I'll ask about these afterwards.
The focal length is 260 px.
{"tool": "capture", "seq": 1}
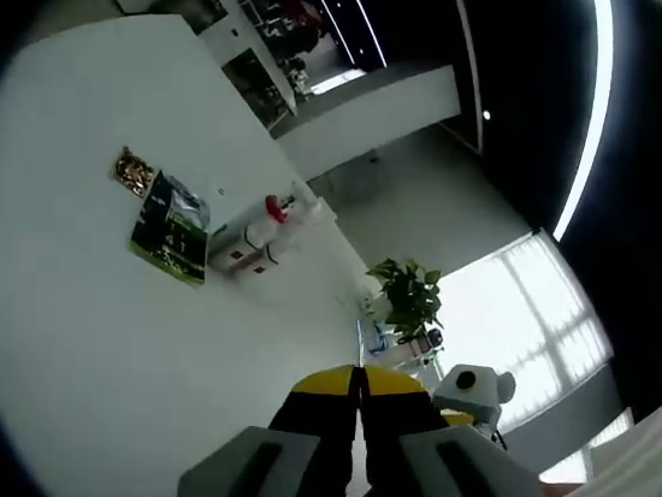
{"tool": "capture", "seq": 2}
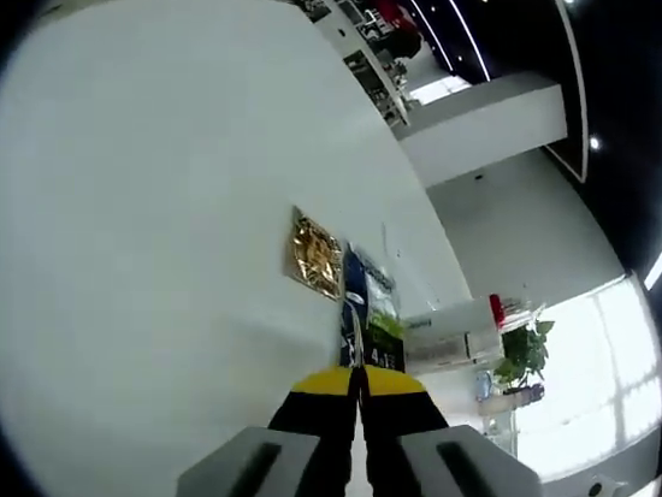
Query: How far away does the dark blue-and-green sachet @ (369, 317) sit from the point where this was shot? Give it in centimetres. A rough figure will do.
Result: 24 cm
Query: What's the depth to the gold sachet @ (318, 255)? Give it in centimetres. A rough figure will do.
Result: 21 cm
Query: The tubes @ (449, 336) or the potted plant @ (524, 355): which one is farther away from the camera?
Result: the potted plant
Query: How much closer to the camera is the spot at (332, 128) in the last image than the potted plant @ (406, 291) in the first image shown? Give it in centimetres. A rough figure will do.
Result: 67 cm
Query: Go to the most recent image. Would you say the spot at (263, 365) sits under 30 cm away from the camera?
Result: yes
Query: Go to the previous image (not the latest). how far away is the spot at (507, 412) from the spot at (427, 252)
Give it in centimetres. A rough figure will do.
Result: 186 cm
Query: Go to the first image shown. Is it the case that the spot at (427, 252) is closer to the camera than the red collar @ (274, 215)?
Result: no
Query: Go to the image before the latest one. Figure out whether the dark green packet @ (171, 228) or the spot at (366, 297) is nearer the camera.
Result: the dark green packet @ (171, 228)
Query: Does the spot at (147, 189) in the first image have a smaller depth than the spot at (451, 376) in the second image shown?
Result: yes
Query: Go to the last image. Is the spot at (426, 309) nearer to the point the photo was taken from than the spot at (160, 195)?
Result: no
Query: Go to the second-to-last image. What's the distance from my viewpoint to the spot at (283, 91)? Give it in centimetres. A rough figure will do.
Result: 205 cm
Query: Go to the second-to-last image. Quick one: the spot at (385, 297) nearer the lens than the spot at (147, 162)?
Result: no
